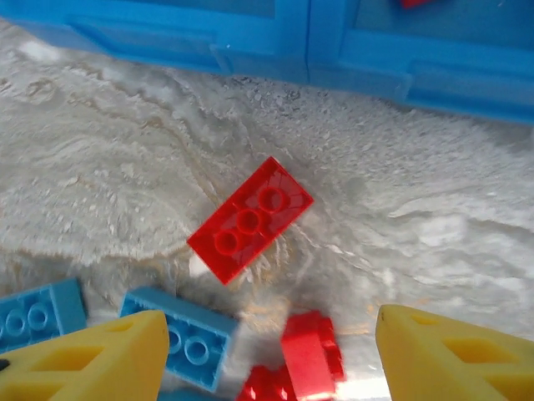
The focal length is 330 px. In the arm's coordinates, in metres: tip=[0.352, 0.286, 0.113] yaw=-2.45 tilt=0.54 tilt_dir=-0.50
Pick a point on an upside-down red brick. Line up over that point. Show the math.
Upside-down red brick: at (251, 219)
Going straight down, the gripper lands at: (306, 272)
Gap right in the image ≈ -0.026 m
Gap up in the image ≈ 0.030 m
Image right, in the arm's axes = (cos(yaw), sin(yaw)) = (cos(-2.45), sin(-2.45)) = (-0.770, -0.638)
Image up, in the arm's axes = (-sin(yaw), cos(yaw)) = (0.638, -0.770)
Move = gap right × image right + gap up × image up = -0.026 × (-0.770, -0.638) + 0.030 × (0.638, -0.770) = (0.039, -0.007) m
Target = tip + move = (0.352, 0.286) + (0.039, -0.007) = (0.391, 0.279) m
Length of the move = √(0.039² + (-0.007)²) = 0.040 m
Lined up before moving (within 0.02 m)? 0.040 ≥ 0.02, so no
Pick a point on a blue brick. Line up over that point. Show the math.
Blue brick: at (188, 335)
Going straight down, the gripper lands at: (306, 272)
Gap right in the image ≈ -0.062 m
Gap up in the image ≈ -0.031 m
Image right, in the arm's axes = (cos(yaw), sin(yaw)) = (cos(-2.45), sin(-2.45)) = (-0.770, -0.638)
Image up, in the arm's axes = (-sin(yaw), cos(yaw)) = (0.638, -0.770)
Move = gap right × image right + gap up × image up = -0.062 × (-0.770, -0.638) + (-0.031) × (0.638, -0.770) = (0.028, 0.063) m
Target = tip + move = (0.352, 0.286) + (0.028, 0.063) = (0.380, 0.349) m
Length of the move = √(0.028² + 0.063²) = 0.069 m
Lined up before moving (within 0.02 m)? 0.069 ≥ 0.02, so no
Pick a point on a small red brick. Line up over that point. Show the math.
Small red brick: at (309, 352)
Going straight down, the gripper lands at: (306, 272)
Gap right in the image ≈ 0.003 m
Gap up in the image ≈ -0.032 m
Image right, in the arm's axes = (cos(yaw), sin(yaw)) = (cos(-2.45), sin(-2.45)) = (-0.770, -0.638)
Image up, in the arm's axes = (-sin(yaw), cos(yaw)) = (0.638, -0.770)
Move = gap right × image right + gap up × image up = 0.003 × (-0.770, -0.638) + (-0.032) × (0.638, -0.770) = (-0.023, 0.023) m
Target = tip + move = (0.352, 0.286) + (-0.023, 0.023) = (0.329, 0.309) m
Length of the move = √((-0.023)² + 0.023²) = 0.033 m
Lined up before moving (within 0.02 m)? 0.033 ≥ 0.02, so no
